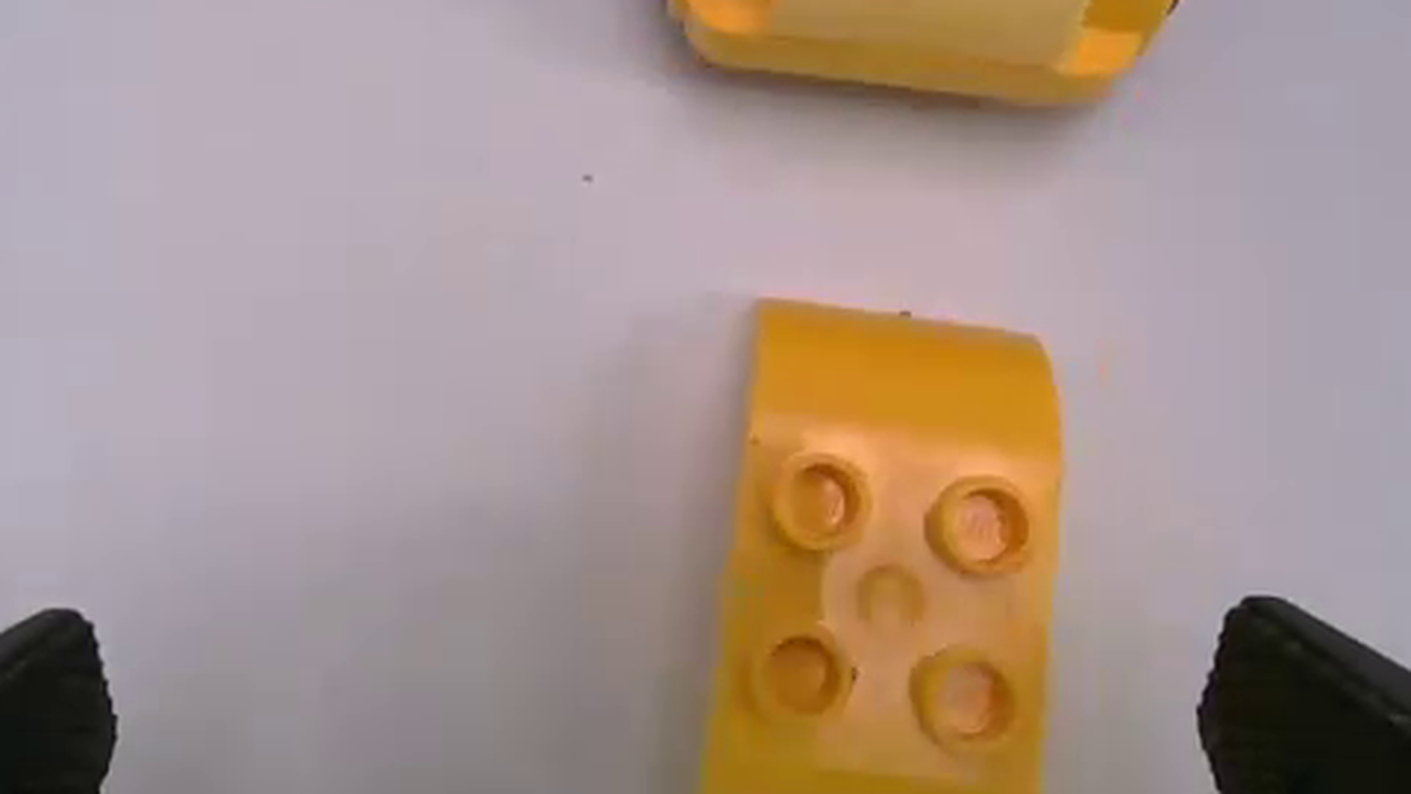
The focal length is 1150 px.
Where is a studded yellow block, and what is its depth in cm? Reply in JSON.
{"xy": [886, 589], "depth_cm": 11.1}
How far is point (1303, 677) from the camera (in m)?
0.08
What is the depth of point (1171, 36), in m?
0.15
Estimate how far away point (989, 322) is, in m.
0.14
